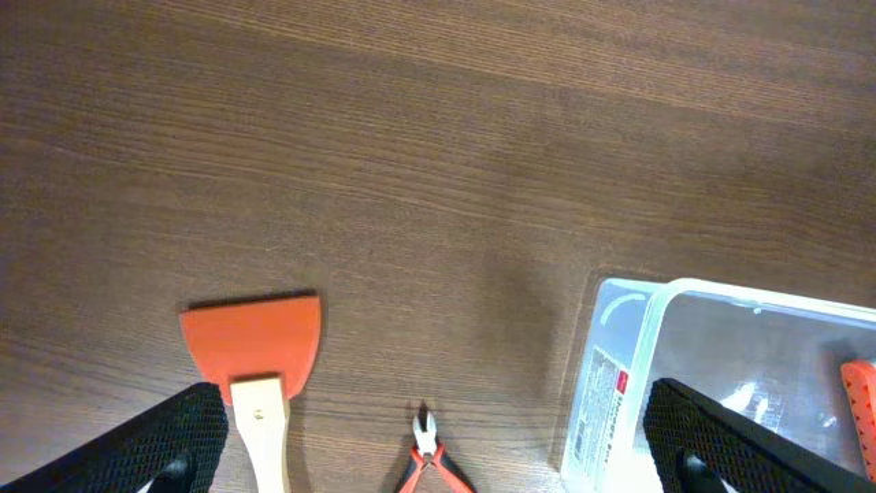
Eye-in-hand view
What side-to-side motion aligns the claw with the white label near x=602, y=399, in inches?
Answer:
right by 4.1
Suppose you drive the end effector forward by 2 in. Would you still come up short of the white label near x=602, y=399? Reply YES or NO.
Answer:
YES.
